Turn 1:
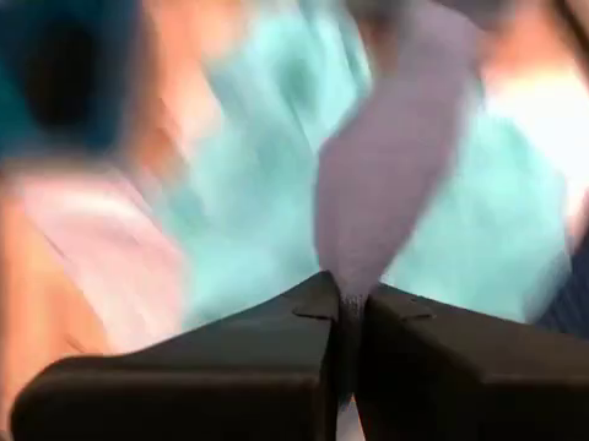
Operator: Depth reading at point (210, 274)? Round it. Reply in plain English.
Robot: Looks like 0.38m.
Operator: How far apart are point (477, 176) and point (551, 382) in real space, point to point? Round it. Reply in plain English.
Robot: It's about 0.35m.
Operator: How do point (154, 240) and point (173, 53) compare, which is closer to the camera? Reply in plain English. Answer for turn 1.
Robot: Pretty sure it's point (154, 240).
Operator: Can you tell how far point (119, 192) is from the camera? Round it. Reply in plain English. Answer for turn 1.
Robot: Roughly 0.47m.
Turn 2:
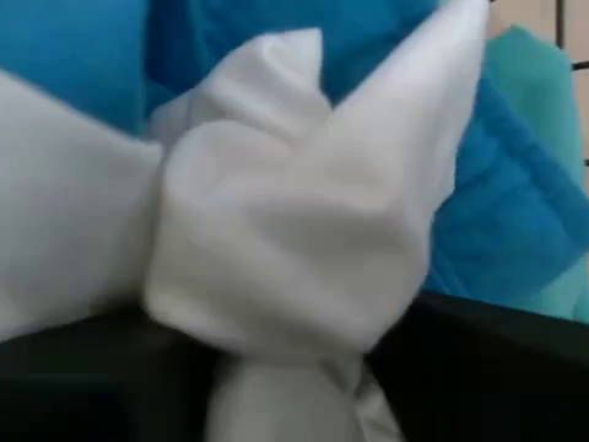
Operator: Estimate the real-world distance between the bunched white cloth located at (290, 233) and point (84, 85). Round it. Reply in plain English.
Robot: Estimated: 0.05m.
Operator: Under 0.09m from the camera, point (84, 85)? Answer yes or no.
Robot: Yes
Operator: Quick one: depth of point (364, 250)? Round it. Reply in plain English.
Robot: Around 0.07m.
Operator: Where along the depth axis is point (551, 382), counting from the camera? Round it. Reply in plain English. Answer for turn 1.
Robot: The depth is 0.04m.
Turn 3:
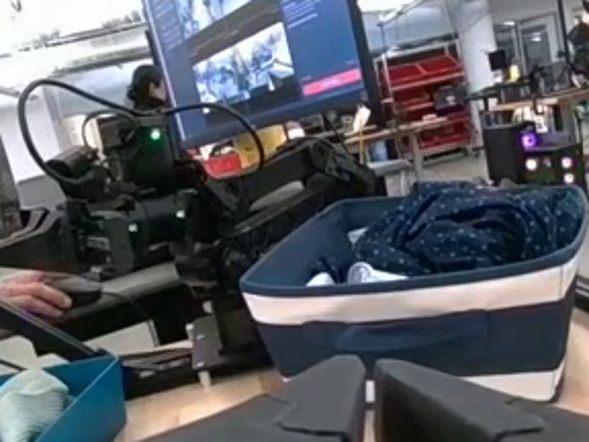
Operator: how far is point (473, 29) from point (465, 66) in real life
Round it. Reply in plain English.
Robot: Roughly 0.31m.
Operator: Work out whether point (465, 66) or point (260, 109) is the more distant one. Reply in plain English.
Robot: It's point (465, 66).
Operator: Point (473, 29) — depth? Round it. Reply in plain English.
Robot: Roughly 5.44m from the viewpoint.
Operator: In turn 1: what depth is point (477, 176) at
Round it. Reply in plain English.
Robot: Looks like 0.35m.
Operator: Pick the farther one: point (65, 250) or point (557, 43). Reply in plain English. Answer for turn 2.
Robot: Point (557, 43).
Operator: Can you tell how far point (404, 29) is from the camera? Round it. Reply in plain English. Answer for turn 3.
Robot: It's roughly 5.34m from the lens.
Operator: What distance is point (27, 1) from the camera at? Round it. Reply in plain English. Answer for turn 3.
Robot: About 4.75m.
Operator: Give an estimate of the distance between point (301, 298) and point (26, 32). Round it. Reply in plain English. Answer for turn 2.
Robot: Just about 0.07m.
